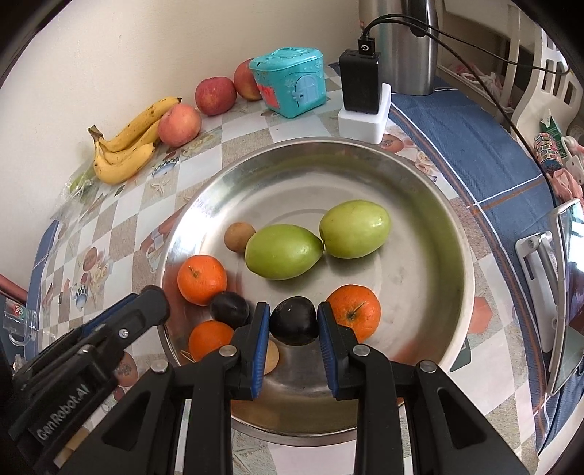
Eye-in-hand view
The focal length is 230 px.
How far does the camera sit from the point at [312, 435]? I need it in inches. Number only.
3.6
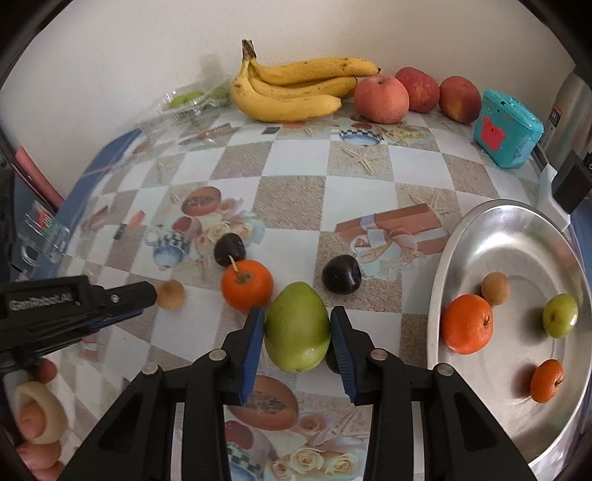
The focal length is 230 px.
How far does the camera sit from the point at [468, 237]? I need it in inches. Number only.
5.2
